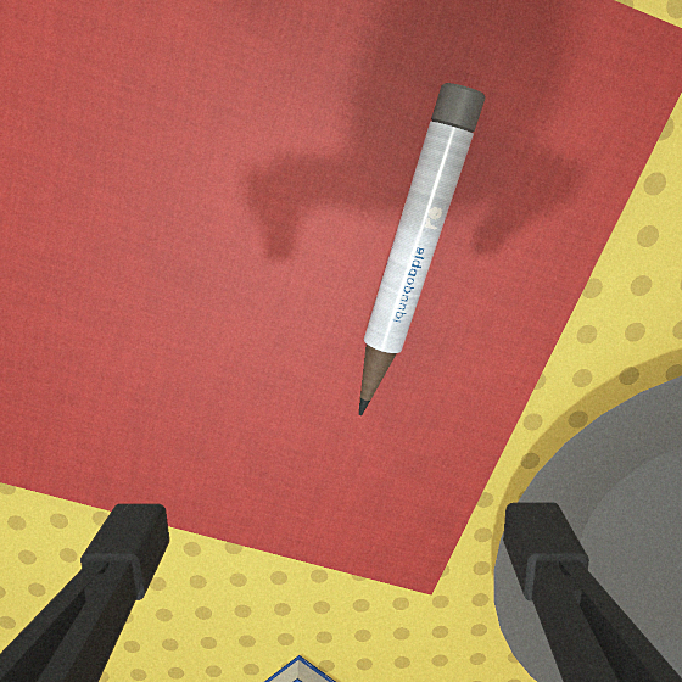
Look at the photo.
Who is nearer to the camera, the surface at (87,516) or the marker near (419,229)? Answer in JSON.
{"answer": "marker near (419,229)"}

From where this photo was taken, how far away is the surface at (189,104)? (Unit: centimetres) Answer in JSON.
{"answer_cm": 20.7}

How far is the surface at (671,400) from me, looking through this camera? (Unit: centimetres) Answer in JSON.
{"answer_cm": 23.5}

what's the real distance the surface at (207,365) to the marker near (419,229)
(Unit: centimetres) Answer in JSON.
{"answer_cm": 10.5}

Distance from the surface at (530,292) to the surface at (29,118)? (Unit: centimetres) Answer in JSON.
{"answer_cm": 20.2}

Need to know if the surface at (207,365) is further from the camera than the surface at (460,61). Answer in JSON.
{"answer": true}

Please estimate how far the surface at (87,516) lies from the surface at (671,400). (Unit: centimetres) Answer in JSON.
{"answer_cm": 26.5}

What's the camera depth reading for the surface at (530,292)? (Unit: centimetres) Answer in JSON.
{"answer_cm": 23.3}

